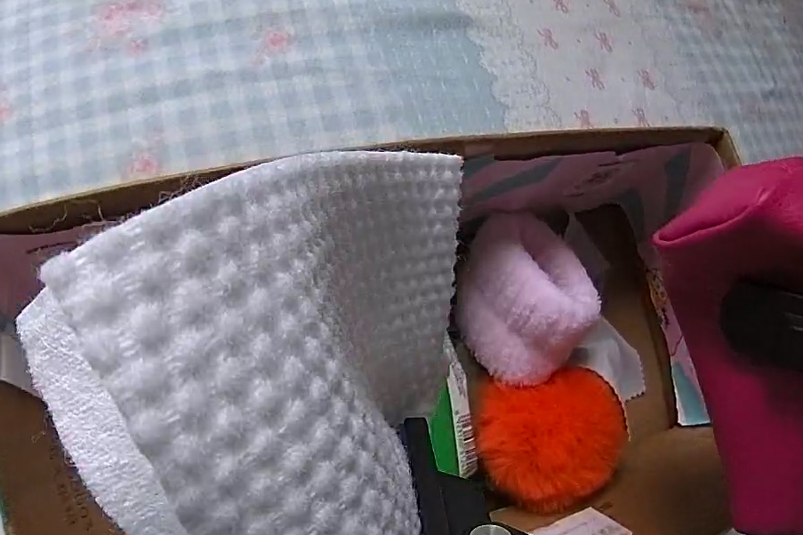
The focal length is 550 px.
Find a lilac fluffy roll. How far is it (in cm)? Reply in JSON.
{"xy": [528, 311], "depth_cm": 23.2}
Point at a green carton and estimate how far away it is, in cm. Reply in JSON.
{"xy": [453, 431], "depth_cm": 23.2}
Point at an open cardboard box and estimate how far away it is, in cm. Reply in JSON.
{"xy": [683, 483], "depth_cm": 22.3}
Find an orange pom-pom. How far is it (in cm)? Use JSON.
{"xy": [550, 440], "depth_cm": 23.0}
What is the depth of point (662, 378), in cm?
29.4
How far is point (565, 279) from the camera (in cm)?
23.9
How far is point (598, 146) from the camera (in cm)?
19.7
